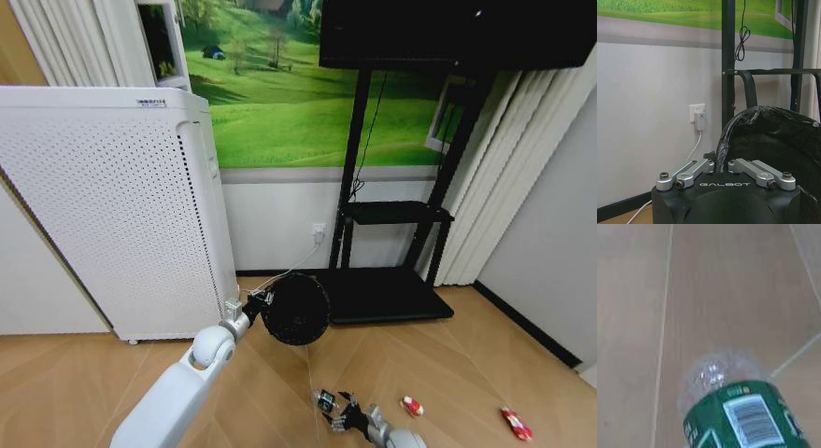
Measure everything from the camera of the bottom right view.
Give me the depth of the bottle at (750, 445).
197 millimeters.
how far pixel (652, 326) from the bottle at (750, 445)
199 millimeters.
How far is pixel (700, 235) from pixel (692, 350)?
206 millimeters.
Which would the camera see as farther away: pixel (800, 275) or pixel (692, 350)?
Pixel (800, 275).
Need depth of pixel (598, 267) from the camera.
458 millimeters.
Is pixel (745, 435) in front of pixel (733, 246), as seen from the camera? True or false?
True.
